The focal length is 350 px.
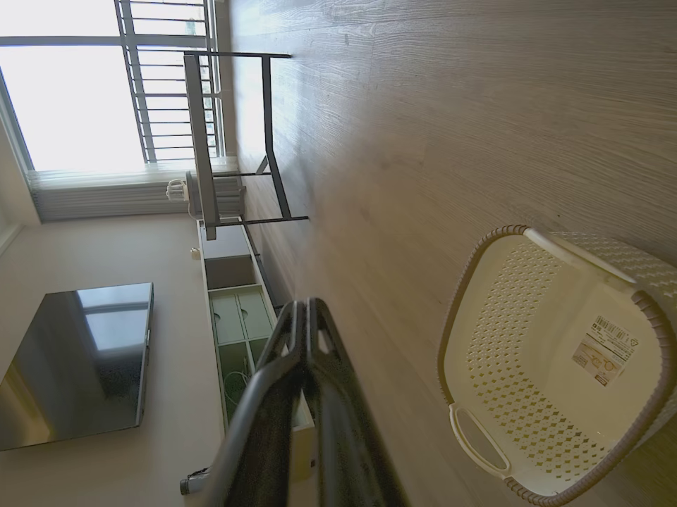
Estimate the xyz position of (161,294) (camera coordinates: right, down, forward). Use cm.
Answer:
(-128.9, 30.4, 243.6)

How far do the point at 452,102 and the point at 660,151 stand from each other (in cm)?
36.4

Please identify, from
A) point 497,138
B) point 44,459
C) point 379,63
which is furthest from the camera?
point 44,459

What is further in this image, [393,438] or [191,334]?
[191,334]

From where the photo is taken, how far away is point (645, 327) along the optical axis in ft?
1.380

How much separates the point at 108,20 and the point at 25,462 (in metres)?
3.492

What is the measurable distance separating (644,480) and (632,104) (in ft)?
1.447

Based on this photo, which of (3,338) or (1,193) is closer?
(3,338)

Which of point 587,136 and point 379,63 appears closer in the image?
point 587,136

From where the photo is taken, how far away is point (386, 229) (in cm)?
97.1

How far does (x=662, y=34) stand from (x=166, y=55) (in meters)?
3.859

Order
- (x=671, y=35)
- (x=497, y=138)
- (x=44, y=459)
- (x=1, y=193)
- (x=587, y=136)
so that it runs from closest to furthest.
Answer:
(x=671, y=35) → (x=587, y=136) → (x=497, y=138) → (x=44, y=459) → (x=1, y=193)

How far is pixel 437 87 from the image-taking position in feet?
2.373

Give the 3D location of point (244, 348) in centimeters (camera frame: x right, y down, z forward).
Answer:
(-46.5, 47.5, 169.6)

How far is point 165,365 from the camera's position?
1.919m

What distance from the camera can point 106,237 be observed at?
3002mm

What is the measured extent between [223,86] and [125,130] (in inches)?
43.66

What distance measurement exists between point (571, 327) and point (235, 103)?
3.485 metres

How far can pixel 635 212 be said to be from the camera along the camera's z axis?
42.9 cm

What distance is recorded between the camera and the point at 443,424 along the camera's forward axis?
81.4cm

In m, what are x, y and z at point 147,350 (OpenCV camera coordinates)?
(-1.125, 0.576, 1.965)

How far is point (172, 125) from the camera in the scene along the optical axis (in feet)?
11.478

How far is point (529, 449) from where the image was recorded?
0.479 m
